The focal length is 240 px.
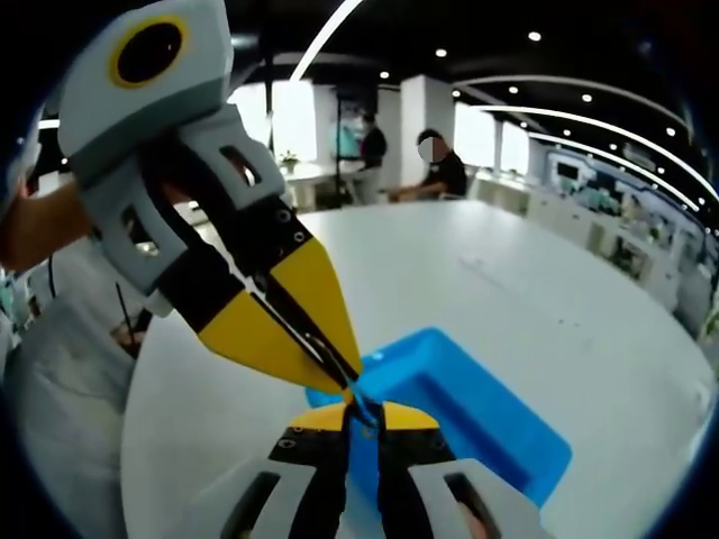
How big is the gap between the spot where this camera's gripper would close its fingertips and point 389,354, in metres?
0.064

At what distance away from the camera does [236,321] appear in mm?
62

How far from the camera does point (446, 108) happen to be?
110.39 inches

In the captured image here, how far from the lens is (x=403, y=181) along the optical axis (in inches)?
144.87

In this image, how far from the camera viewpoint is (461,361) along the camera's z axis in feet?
0.571

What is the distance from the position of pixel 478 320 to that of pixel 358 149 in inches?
65.36

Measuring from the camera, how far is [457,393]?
18.1 cm

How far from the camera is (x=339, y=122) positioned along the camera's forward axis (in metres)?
1.395

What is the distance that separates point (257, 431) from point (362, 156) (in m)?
1.877

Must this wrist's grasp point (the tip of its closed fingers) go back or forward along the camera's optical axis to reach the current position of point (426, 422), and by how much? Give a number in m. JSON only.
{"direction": "back", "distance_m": 0.047}

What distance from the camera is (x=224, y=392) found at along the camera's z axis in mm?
194

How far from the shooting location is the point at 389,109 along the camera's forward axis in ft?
10.113

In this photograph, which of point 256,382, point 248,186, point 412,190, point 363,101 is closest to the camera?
point 248,186

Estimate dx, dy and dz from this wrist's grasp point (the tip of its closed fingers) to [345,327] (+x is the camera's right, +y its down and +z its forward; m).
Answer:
(-0.010, -0.048, -0.046)

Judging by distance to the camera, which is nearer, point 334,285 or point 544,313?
point 334,285

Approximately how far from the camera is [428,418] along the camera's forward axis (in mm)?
82

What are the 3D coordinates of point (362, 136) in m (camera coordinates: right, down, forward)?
(-0.003, -1.221, 1.642)

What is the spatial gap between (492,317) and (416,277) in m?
0.139

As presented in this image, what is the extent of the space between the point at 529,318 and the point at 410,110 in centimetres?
392.6

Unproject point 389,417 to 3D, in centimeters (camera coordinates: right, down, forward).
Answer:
(1.1, 5.2, 8.5)

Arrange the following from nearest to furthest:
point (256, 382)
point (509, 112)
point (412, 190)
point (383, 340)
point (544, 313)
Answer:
point (256, 382) < point (383, 340) < point (544, 313) < point (412, 190) < point (509, 112)

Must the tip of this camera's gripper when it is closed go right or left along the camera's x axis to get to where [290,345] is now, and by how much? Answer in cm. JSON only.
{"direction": "left", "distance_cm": 2.6}

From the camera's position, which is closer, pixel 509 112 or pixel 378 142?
pixel 378 142

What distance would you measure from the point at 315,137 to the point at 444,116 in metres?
2.051

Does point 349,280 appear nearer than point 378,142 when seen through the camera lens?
Yes

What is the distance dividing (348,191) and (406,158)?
2.053m

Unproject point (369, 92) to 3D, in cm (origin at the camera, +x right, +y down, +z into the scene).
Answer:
(4.5, -135.8, 124.4)
